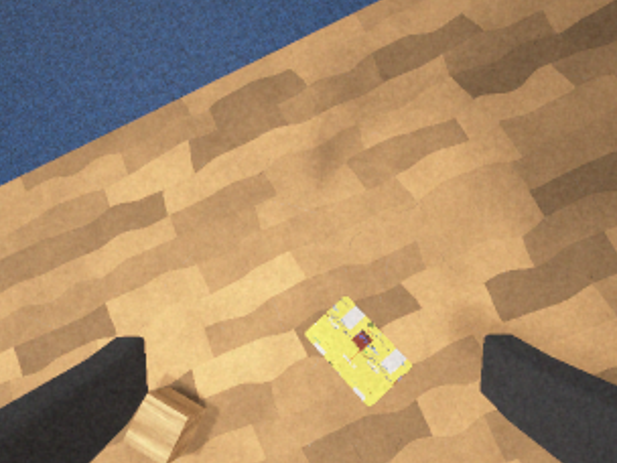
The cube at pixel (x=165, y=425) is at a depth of 0.329 m.
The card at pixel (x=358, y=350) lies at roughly 0.368 m from the camera.
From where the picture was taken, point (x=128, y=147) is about 0.454 m away.
